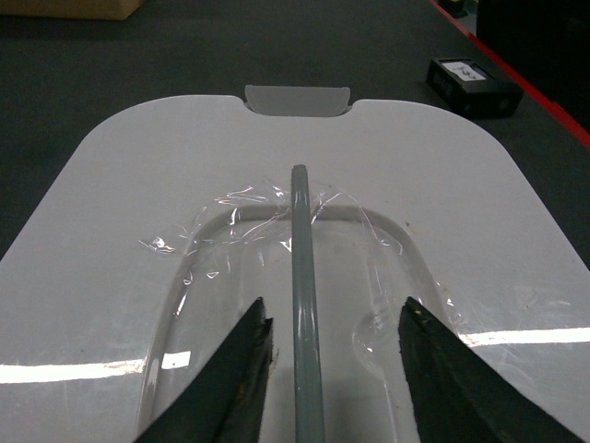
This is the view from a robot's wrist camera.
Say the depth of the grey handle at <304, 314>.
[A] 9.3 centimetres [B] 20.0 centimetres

A

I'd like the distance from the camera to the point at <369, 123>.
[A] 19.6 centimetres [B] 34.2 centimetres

A

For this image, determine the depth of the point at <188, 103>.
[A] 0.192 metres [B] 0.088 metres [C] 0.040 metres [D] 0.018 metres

A

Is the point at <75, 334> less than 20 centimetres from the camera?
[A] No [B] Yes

B

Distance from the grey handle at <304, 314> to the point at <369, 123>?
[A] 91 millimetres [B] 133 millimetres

B

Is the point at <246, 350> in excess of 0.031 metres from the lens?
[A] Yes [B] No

A

